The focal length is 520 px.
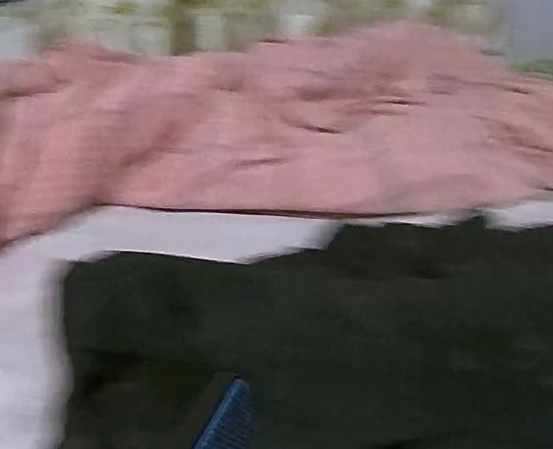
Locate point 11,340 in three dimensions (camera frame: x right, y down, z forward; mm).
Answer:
(-219, 87, 371)

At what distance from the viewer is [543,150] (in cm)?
61.5

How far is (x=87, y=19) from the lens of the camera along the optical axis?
3.539ft

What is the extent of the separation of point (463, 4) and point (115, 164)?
1028 millimetres

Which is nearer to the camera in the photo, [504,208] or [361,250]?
[361,250]

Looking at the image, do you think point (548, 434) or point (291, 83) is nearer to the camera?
point (548, 434)

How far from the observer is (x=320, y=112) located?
72.8 cm

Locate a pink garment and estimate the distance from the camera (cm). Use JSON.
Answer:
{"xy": [239, 139], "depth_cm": 63.1}

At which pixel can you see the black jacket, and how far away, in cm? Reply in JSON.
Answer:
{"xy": [407, 357], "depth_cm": 29.8}

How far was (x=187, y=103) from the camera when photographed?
66.7 cm

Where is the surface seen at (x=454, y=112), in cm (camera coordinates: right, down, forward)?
(24.1, -15.8, 67.4)

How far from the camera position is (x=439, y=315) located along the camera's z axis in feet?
1.10

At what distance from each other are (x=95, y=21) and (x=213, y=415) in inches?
46.29

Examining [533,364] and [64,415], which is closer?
[64,415]

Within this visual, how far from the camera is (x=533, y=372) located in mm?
263

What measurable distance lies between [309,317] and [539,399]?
149 mm

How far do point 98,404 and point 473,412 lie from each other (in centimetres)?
19.5

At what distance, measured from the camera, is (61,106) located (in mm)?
604

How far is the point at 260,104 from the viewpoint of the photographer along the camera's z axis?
2.334ft
